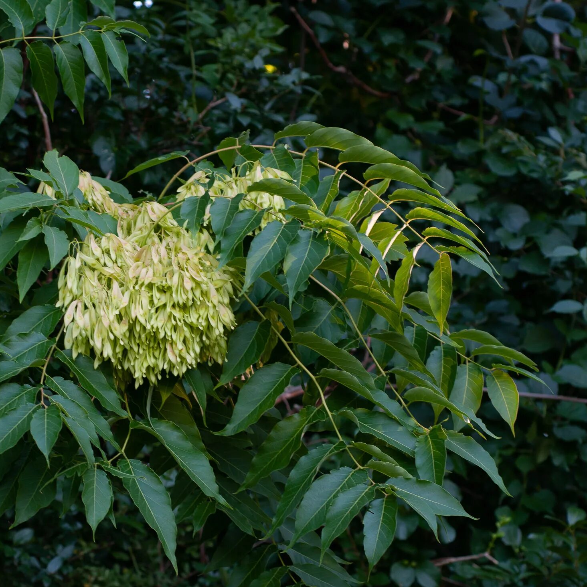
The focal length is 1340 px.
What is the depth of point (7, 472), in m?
1.209
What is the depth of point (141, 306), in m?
1.127
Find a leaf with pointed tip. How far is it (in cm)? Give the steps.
Location: (151, 502)
Opposite edges: (128, 458), (176, 570)
Span in the image = sqrt((176 - 128)^2 + (570 - 458)^2) = 122 px
Physical span: about 10.3 cm
Distance from the camera = focal length * physical span / span in the image = 1340 * 10.3 / 122 = 113.1 cm
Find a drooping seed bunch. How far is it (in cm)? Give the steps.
Location: (146, 296)
Opposite edges: (76, 252), (224, 346)
Span in the image = sqrt((224 - 76)^2 + (346 - 252)^2) = 175 px
Physical span: about 15.0 cm
Distance from the camera = focal length * physical span / span in the image = 1340 * 15.0 / 175 = 114.9 cm
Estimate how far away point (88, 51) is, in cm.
128.7
